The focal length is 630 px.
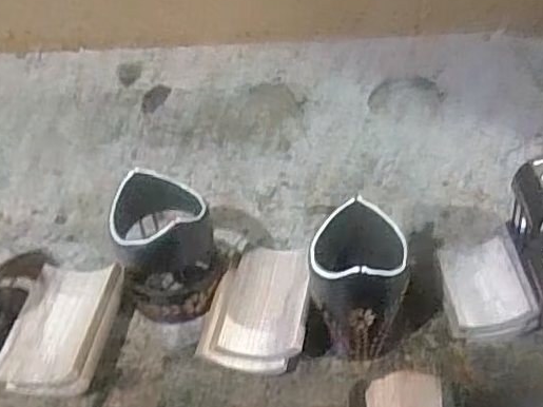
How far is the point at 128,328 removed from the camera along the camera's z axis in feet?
1.934

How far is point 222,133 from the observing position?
77.5 centimetres

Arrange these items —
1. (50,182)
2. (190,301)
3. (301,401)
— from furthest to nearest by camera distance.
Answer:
(50,182), (190,301), (301,401)

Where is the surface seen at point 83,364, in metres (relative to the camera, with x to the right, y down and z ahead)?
(-0.151, 0.132, 0.549)

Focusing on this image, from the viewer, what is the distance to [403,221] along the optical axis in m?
0.644

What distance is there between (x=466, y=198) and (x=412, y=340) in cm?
18.6

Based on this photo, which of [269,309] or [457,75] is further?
[457,75]

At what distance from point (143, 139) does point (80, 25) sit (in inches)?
9.25

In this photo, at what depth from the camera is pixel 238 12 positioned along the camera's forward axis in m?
0.883

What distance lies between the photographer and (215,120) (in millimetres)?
794

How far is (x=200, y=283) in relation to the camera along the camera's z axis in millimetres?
581

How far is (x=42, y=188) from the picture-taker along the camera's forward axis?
73.5 centimetres

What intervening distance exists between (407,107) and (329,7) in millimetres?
203

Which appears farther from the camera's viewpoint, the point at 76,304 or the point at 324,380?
the point at 76,304

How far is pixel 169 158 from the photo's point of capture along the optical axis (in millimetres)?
754

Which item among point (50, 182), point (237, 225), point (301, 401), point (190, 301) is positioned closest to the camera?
point (301, 401)

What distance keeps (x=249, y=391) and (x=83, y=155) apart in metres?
0.374

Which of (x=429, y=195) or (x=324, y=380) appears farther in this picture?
(x=429, y=195)

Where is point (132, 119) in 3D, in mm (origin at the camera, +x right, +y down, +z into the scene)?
(-168, -104, 805)

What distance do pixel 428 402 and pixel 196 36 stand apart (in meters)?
0.664

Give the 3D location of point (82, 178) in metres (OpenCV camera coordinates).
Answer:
(-0.208, -0.028, 0.743)

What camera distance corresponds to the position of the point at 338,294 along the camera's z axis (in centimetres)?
52.7

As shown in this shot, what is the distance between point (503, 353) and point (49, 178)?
0.523m
